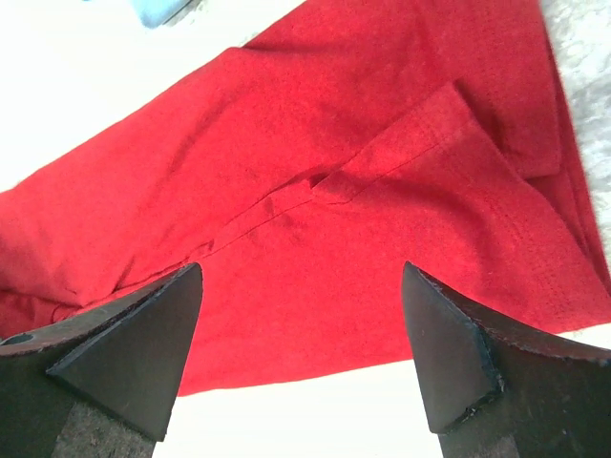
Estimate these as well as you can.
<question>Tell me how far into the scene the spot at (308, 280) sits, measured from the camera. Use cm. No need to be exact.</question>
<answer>Around 25 centimeters.</answer>
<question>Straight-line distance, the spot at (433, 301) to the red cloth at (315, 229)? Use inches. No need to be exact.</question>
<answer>About 6 inches, straight-line.</answer>
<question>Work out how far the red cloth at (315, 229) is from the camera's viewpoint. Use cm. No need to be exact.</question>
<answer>Around 24 centimeters.</answer>
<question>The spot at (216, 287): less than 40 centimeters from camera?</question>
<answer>Yep</answer>
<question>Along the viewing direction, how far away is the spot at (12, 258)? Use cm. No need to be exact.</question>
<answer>It's 38 centimeters away.</answer>
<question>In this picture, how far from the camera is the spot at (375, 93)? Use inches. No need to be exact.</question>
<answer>Its depth is about 8 inches.</answer>
